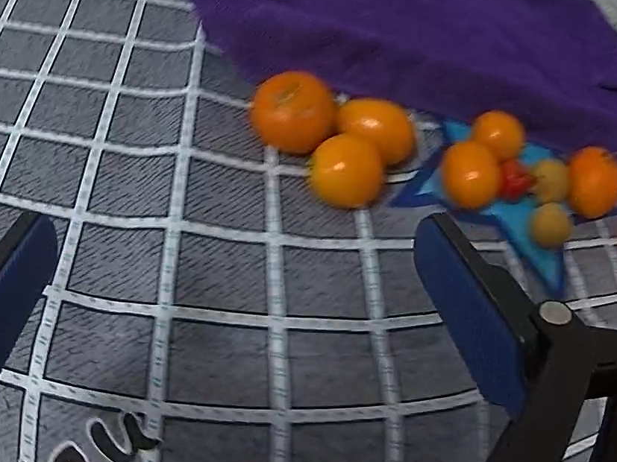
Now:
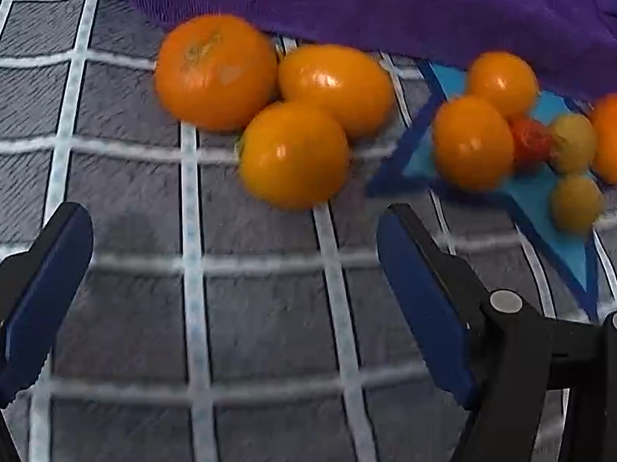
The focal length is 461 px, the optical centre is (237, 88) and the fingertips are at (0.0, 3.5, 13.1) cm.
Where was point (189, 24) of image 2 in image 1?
[277, 78]
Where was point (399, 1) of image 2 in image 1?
[425, 72]
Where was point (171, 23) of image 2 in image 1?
[261, 76]
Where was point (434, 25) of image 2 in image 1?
[451, 91]
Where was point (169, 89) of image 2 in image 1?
[262, 121]
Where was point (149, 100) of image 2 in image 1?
[244, 129]
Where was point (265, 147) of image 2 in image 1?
[329, 163]
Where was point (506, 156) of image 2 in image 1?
[496, 186]
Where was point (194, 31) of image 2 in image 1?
[281, 83]
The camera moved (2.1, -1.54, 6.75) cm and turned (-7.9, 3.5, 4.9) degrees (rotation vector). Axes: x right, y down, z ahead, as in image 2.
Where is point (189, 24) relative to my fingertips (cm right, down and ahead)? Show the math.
Same point in image 1: (277, 78)
Lens distortion: small
Corrected for the turn = (277, 78) rotated by (7.9, -3.5, -4.9) degrees = (245, 12)
Disparity in x = 245 - 189 = 56 px
Pixels from centre = 245 - 237 = 8 px
Depth = (focal length * move right - pixels from centre * move ahead) / disparity = (461 * 2.1 - 8 * 6.75) / 56 = (968.1 - 54) / 56 = 914.1 / 56 = 16.3 cm
Right of the camera = (x - centre x) * depth / focal length = (189 - 237) * 16.3 / 461 = -1.7 cm
Down from the camera = (y - centre y) * depth / focal length = (24 - 88) * 16.3 / 461 = -2.3 cm
Offset = (right, down, depth) - fingertips = (-1.7, -2.3, 16.3) - (0.0, 3.5, 13.1) = (-1.7, -5.8, 3.2) cm
Would closing now pinch that exact spot? no
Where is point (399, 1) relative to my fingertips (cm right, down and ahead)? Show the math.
Same point in image 1: (425, 72)
Lens distortion: small
Corrected for the turn = (425, 72) rotated by (7.9, -3.5, -4.9) degrees = (391, -6)
Disparity in x = 391 - 399 = -8 px, too small to triangulate
Depth: about 17.5 cm
Right of the camera: about 6.5 cm
Down from the camera: about -3.5 cm
Offset = (right, down, depth) - fingertips = (6.5, -3.5, 17.5) - (0.0, 3.5, 13.1) = (6.5, -7.0, 4.4) cm
Would closing now pinch that exact spot? no
